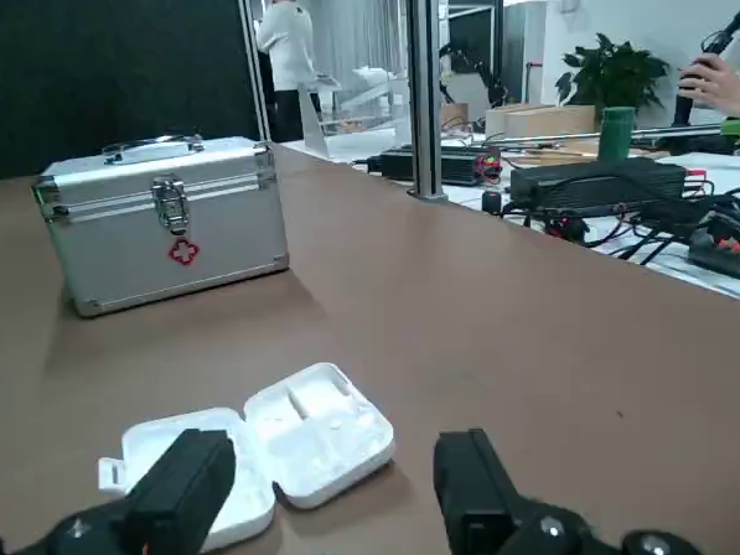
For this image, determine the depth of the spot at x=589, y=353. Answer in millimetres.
Around 397 millimetres.
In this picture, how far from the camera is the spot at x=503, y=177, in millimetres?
It's 1037 millimetres away.
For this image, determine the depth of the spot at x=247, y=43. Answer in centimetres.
Its depth is about 174.1 centimetres.
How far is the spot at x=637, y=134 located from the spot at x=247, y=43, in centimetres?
roughly 134.8 centimetres
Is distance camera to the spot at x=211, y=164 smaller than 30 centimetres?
No
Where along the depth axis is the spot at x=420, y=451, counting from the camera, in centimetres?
Roughly 31.0 centimetres.
